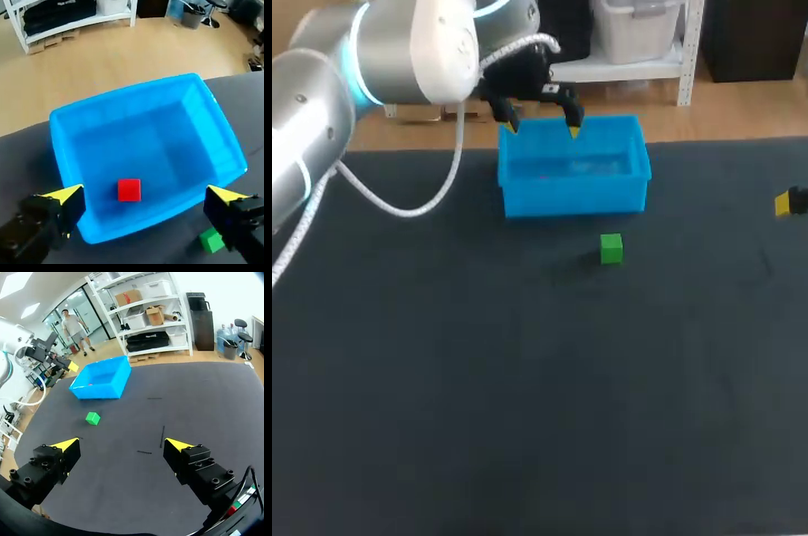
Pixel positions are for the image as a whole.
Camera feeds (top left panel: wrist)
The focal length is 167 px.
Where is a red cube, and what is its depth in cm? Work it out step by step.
Pixel: (128, 189)
Opposite edges: (117, 190), (141, 190)
Size in pixels = 141 - 117 = 24 px
True size: about 3.0 cm
Depth = focal length * true size / size in pixels = 167 * 3.0 / 24 = 20.9 cm
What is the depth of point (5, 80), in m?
1.05
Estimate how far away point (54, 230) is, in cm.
6.0
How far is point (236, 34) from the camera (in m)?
1.77
